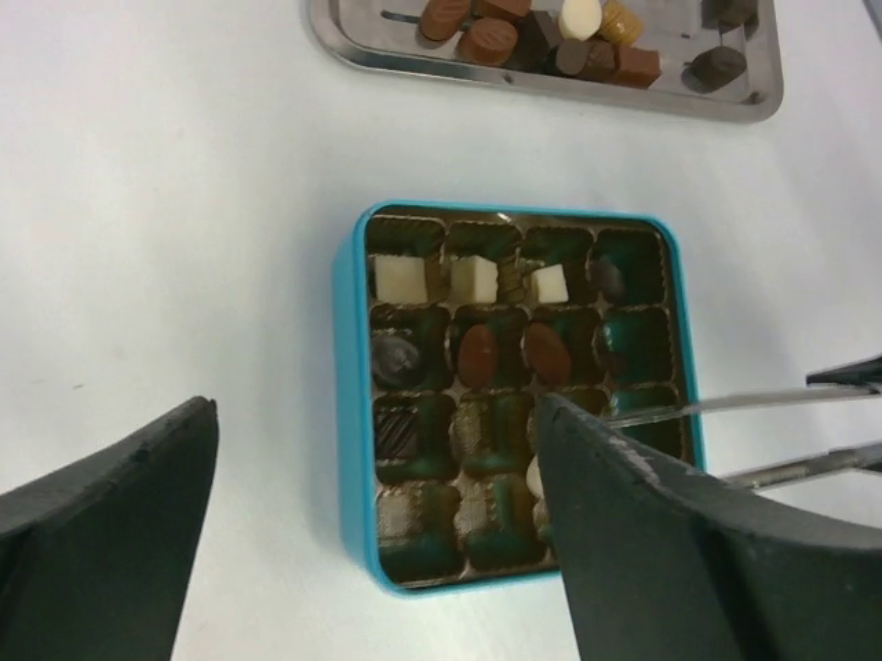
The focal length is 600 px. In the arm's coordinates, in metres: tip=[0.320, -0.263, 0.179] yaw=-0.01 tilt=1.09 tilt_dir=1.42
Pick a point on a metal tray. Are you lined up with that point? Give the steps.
Metal tray: at (680, 35)
Spot straight below the gripper: (294, 427)
Error right in the image ≈ 0.270 m
Error up in the image ≈ 0.279 m
Image right, in the arm's axes = (cos(yaw), sin(yaw)) = (cos(-0.01), sin(-0.01)) = (1.000, -0.010)
Image up, in the arm's axes = (-sin(yaw), cos(yaw)) = (0.010, 1.000)
Move = error right * image right + error up * image up = 0.270 * (1.000, -0.010) + 0.279 * (0.010, 1.000) = (0.273, 0.276) m
Target = tip + move = (0.320, -0.263) + (0.273, 0.276) = (0.593, 0.013) m
Length of the move = sqrt(0.273^2 + 0.276^2) = 0.388 m
Lined up (within 0.02 m)? 0.388 >= 0.02, so no
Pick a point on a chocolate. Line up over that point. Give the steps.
Chocolate: at (488, 37)
Spot straight below the gripper: (294, 427)
Error right in the image ≈ 0.111 m
Error up in the image ≈ 0.234 m
Image right, in the arm's axes = (cos(yaw), sin(yaw)) = (cos(-0.01), sin(-0.01)) = (1.000, -0.010)
Image up, in the arm's axes = (-sin(yaw), cos(yaw)) = (0.010, 1.000)
Move = error right * image right + error up * image up = 0.111 * (1.000, -0.010) + 0.234 * (0.010, 1.000) = (0.113, 0.233) m
Target = tip + move = (0.320, -0.263) + (0.113, 0.233) = (0.433, -0.030) m
Length of the move = sqrt(0.113^2 + 0.233^2) = 0.259 m
Lined up before moving (within 0.02 m)? 0.259 >= 0.02, so no
